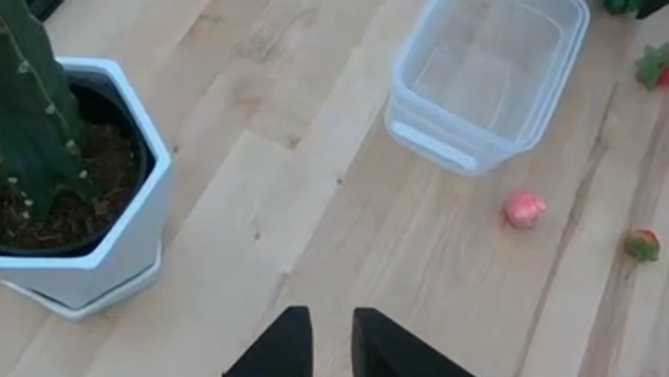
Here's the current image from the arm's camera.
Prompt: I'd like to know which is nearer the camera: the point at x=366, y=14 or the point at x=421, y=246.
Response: the point at x=421, y=246

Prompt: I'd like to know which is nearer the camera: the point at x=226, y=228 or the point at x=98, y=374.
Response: the point at x=98, y=374

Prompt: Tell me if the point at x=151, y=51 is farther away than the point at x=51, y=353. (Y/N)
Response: Y

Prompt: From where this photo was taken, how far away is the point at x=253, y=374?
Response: 7.4cm

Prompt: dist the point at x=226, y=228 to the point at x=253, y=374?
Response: 37.6cm

